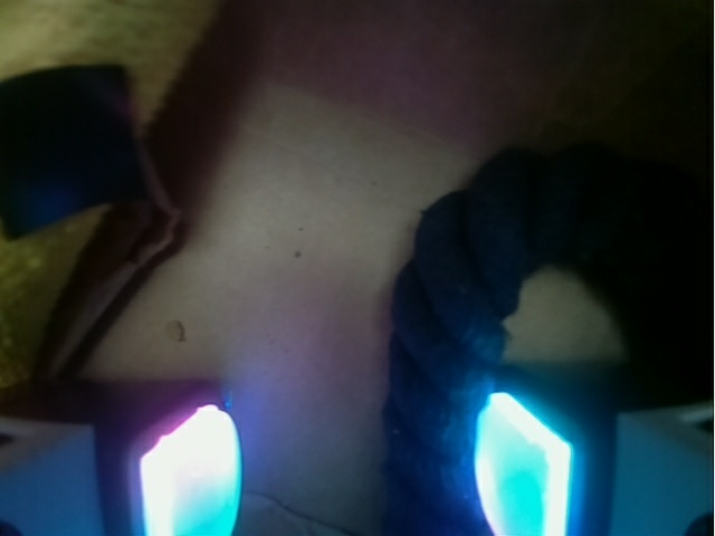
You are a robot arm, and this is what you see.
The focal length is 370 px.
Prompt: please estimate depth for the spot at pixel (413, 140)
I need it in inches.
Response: Approximately 4.0 in.

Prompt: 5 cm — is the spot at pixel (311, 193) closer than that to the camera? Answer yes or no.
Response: No.

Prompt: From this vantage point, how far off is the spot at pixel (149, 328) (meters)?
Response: Roughly 0.104 m.

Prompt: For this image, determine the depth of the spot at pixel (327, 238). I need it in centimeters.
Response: 10.4 cm.

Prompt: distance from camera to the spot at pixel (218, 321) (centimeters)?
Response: The camera is 10.4 cm from the spot at pixel (218, 321).

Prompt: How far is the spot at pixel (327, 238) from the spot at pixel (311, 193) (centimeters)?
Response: I get 1.3 cm.

